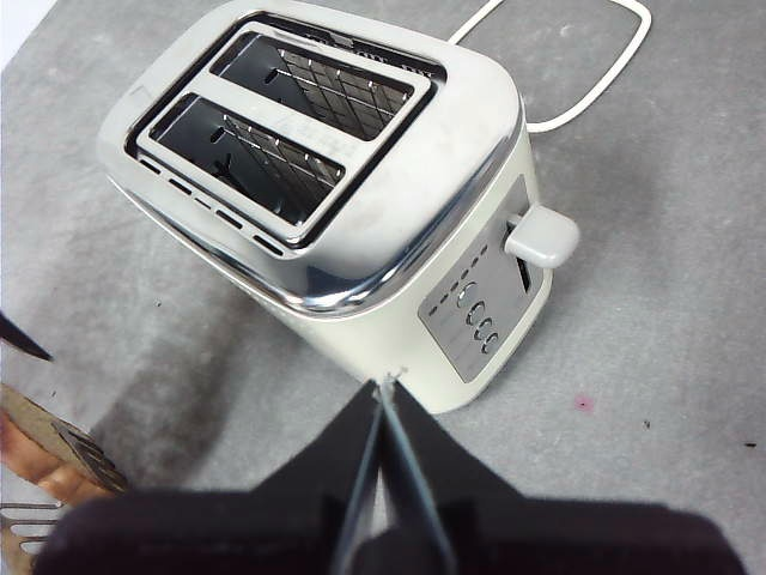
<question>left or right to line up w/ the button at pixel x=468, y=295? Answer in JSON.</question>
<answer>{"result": "right"}</answer>
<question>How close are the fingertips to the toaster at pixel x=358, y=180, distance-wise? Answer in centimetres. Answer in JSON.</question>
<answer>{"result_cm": 13.2}</answer>
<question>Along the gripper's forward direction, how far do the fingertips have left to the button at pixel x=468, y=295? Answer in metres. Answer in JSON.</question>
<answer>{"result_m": 0.128}</answer>
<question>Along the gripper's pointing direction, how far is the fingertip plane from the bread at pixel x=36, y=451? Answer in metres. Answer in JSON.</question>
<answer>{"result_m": 0.138}</answer>
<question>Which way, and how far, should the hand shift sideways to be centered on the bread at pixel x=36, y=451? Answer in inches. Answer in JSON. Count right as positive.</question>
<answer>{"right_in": -7.9}</answer>
